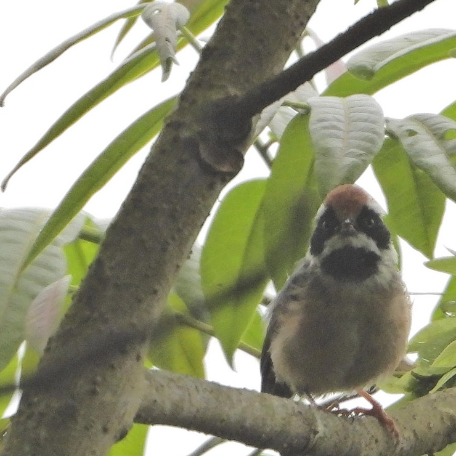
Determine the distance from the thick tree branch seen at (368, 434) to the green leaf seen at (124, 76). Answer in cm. 14.1
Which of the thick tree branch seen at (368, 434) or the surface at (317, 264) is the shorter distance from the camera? thick tree branch seen at (368, 434)
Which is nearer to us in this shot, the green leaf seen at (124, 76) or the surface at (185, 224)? surface at (185, 224)
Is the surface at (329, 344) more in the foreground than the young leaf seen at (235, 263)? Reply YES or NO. NO
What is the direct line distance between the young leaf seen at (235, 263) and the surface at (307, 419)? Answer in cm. 8.3
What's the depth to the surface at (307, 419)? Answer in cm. 39.3
